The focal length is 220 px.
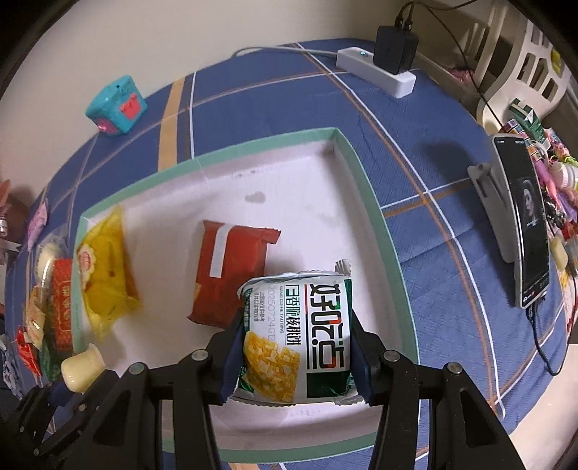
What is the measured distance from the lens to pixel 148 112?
25.5cm

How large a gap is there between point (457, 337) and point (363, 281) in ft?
0.317

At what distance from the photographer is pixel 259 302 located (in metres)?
0.099

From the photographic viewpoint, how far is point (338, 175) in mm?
179

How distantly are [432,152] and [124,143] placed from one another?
0.415 m

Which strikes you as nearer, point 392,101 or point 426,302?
point 426,302

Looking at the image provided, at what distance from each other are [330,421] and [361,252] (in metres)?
0.127

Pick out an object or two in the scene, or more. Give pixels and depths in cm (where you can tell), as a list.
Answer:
- stand [497, 220]
- power strip [375, 71]: 20.4 cm
- red snack pack [231, 274]: 13.5 cm
- yellow snack bag [107, 267]: 13.9 cm

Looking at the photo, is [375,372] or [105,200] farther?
[105,200]

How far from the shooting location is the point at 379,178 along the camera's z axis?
178mm

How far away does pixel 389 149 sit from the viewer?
187 mm

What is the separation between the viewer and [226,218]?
17.7 centimetres

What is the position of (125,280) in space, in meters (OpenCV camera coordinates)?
(-0.148, 0.023, 0.156)

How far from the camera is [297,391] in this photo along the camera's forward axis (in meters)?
0.083

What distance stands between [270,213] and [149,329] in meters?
0.144

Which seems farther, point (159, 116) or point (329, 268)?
point (159, 116)

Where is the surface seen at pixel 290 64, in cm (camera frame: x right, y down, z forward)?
(-0.3, -29.2, 25.1)

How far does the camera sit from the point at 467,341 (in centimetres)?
13.1
